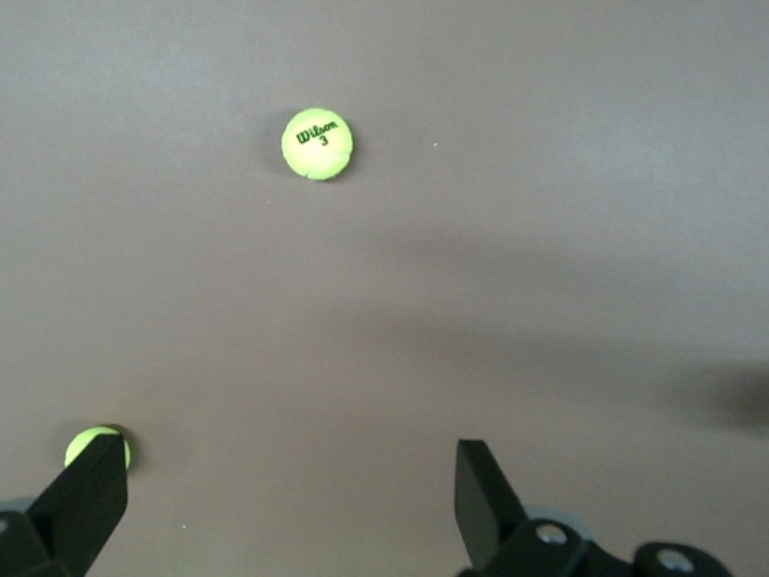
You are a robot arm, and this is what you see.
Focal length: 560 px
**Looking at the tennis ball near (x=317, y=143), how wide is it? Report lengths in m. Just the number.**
0.067

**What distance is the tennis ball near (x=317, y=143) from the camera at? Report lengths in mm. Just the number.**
528

